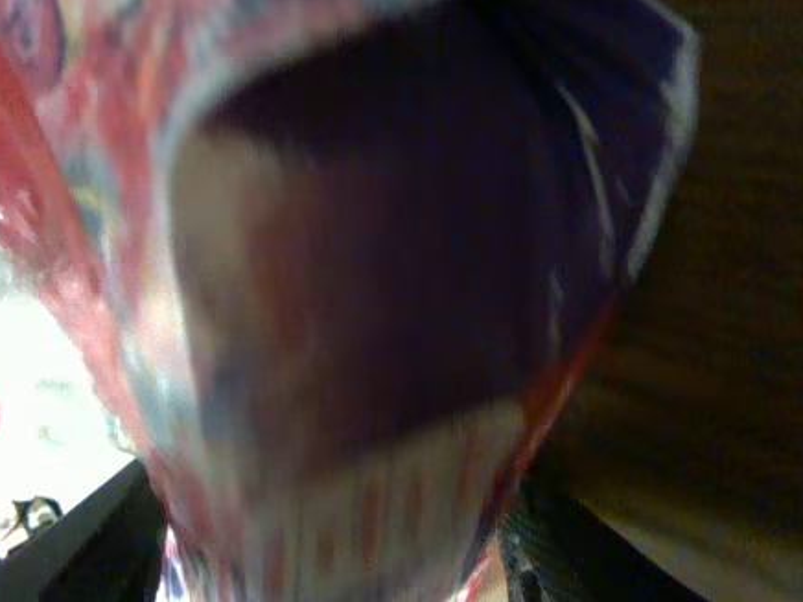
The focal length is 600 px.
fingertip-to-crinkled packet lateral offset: left by 4 millimeters
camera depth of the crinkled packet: 68 millimeters
